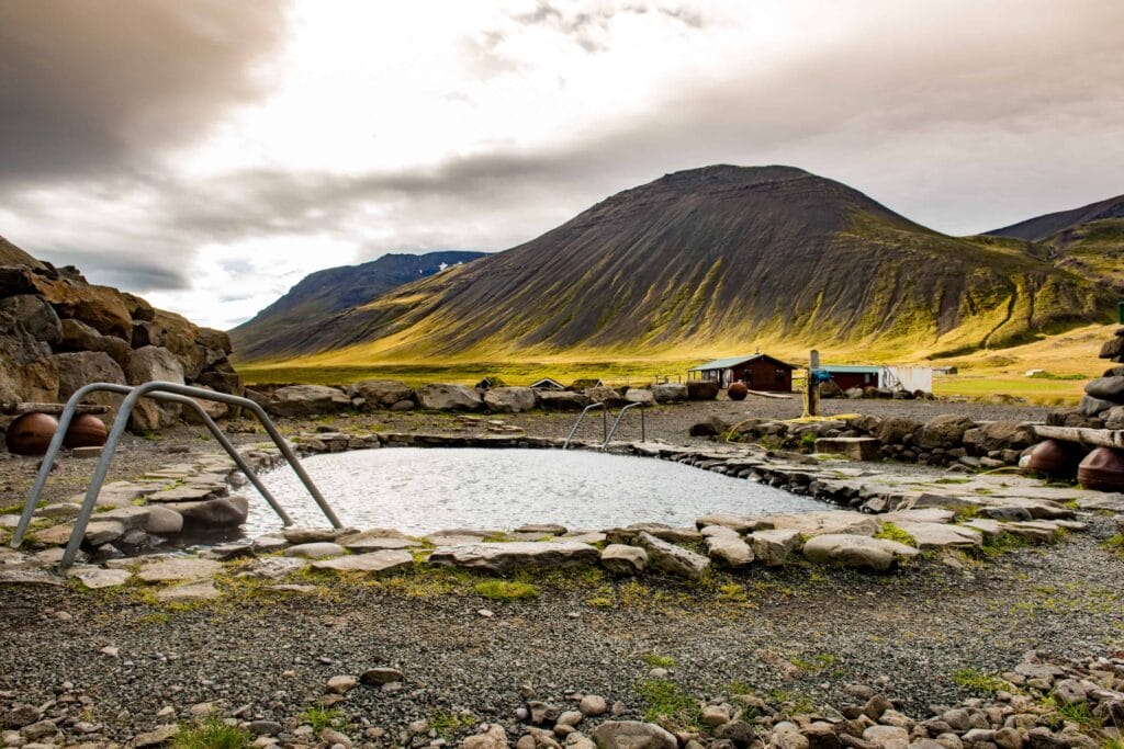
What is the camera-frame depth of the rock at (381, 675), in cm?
378.6
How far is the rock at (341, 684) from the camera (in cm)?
368.6
